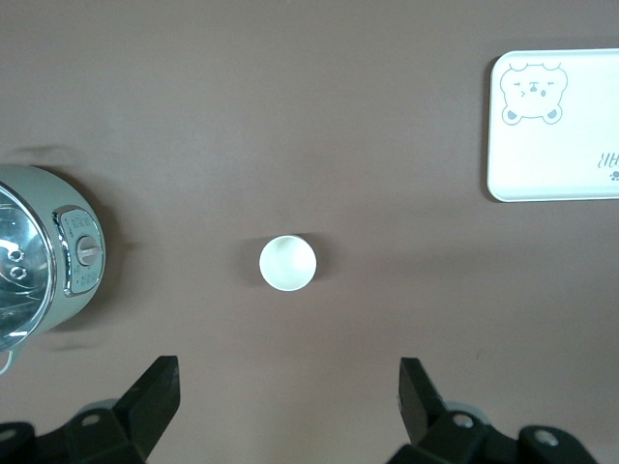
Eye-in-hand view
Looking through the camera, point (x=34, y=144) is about 0.563 m away.
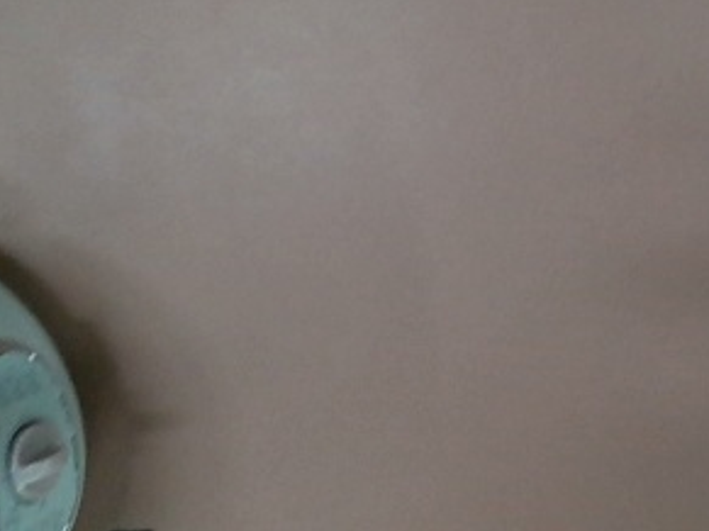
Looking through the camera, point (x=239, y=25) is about 0.537 m away.
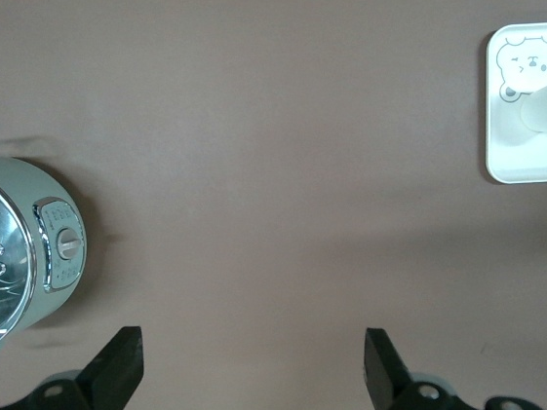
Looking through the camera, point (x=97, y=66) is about 0.548 m away.
